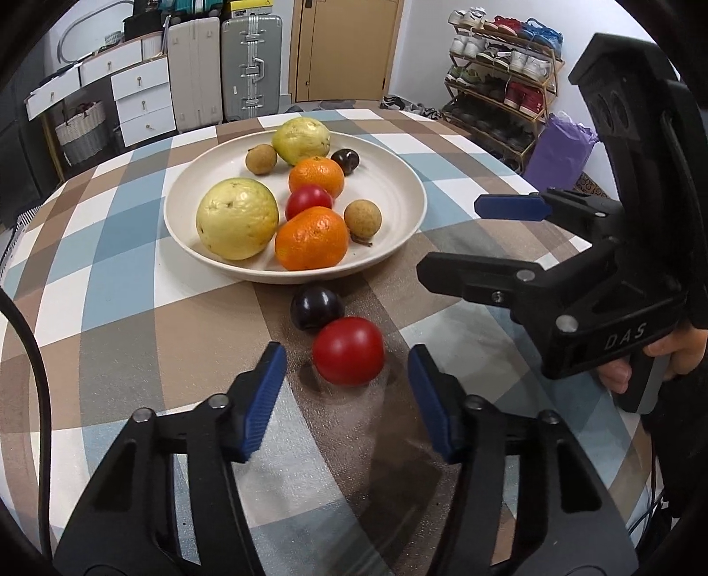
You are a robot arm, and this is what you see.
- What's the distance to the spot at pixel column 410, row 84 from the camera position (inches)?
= 79
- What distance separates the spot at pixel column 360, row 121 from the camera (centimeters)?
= 38
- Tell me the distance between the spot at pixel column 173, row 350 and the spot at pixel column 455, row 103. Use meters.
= 1.99
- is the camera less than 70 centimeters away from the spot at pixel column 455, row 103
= nope
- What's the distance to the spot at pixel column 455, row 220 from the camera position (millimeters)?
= 234
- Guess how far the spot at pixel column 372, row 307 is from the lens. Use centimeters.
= 16
